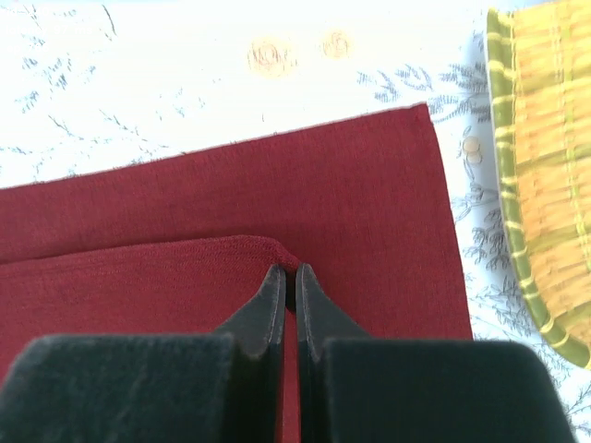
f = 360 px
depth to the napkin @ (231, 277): 218mm
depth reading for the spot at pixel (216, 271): 219mm
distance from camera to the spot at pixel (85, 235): 229mm
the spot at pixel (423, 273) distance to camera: 225mm
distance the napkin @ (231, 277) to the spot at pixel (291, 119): 104mm
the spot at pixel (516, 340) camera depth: 227mm
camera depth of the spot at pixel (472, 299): 227mm
